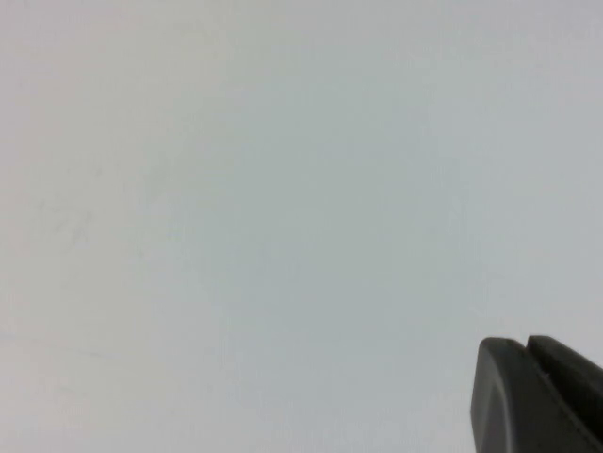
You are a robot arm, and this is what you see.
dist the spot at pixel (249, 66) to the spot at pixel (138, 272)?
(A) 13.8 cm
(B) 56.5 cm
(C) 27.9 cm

(C)

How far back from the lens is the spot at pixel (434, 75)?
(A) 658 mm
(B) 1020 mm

(A)

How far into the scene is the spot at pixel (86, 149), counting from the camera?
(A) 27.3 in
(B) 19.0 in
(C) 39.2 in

(A)

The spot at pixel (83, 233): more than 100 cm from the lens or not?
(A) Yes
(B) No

(B)

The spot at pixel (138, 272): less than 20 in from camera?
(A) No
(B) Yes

(A)

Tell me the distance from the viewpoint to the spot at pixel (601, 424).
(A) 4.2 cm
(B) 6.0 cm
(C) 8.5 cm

(C)

